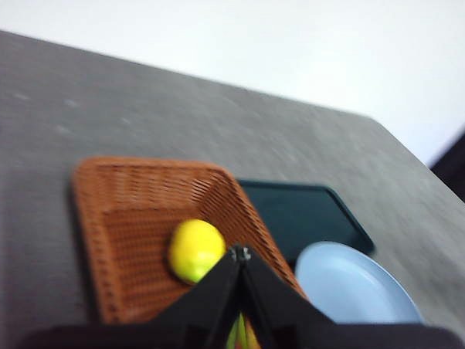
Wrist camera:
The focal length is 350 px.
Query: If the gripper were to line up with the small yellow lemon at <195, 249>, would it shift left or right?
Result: Confirmed: left.
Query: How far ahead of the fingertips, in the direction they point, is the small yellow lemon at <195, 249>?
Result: Something like 18.8 cm.
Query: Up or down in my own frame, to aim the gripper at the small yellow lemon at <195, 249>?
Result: Move down.
